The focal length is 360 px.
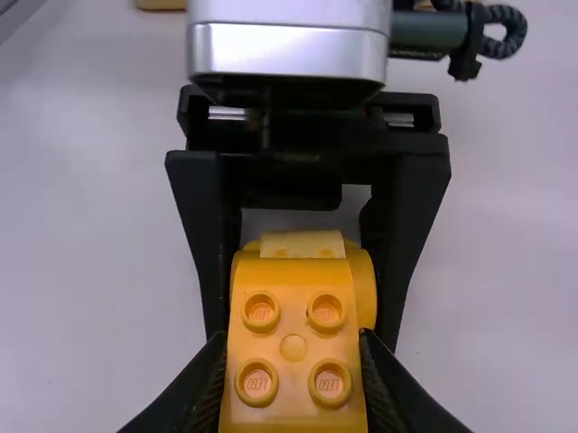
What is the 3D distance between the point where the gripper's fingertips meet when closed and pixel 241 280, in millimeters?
23

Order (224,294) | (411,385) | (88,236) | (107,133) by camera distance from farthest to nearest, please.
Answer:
(107,133) > (88,236) > (224,294) > (411,385)

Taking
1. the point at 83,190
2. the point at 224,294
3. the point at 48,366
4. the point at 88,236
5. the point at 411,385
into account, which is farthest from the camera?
the point at 83,190

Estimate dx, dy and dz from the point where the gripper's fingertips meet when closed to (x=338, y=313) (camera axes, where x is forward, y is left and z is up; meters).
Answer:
(-0.005, -0.011, 0.011)

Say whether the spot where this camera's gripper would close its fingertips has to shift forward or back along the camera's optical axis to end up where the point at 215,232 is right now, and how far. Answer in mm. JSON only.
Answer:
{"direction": "forward", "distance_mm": 30}

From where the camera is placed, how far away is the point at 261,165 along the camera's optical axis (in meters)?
0.136

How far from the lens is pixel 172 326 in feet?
0.517

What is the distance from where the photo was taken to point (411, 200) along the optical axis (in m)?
0.123

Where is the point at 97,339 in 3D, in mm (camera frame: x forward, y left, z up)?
(155, 85, -52)

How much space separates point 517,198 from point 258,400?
0.192 metres

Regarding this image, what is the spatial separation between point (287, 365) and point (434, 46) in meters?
0.082

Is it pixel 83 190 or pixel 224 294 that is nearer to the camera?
pixel 224 294

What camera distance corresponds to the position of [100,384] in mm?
143

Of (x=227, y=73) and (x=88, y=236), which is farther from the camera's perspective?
(x=88, y=236)

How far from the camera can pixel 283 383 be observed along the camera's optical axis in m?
0.080

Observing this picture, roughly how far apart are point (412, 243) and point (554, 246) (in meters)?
0.108

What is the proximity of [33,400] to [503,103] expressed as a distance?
327 mm

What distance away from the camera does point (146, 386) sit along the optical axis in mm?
142

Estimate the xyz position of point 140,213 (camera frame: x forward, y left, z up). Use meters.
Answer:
(0.199, 0.084, 0.004)

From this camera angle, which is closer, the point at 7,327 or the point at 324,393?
the point at 324,393

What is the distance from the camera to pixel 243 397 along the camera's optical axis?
0.251 ft

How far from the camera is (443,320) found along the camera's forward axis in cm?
15.7

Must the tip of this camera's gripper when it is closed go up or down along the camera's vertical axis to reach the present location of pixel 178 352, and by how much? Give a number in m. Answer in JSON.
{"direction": "down", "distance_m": 0.021}

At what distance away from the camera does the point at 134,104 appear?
0.265m

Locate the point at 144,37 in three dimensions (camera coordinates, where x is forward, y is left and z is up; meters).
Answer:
(0.332, 0.137, 0.174)

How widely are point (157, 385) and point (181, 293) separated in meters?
0.041

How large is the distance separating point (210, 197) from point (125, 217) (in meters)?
0.098
